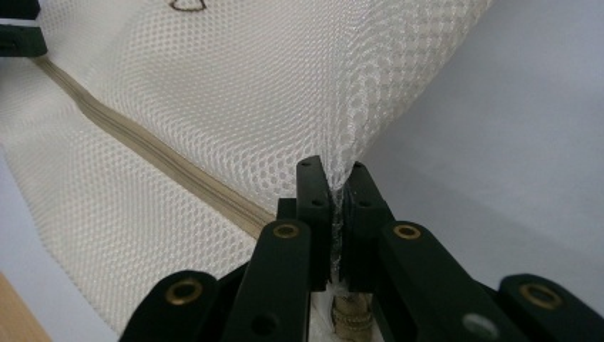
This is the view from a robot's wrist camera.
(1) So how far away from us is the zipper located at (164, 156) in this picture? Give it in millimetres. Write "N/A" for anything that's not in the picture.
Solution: 170 millimetres
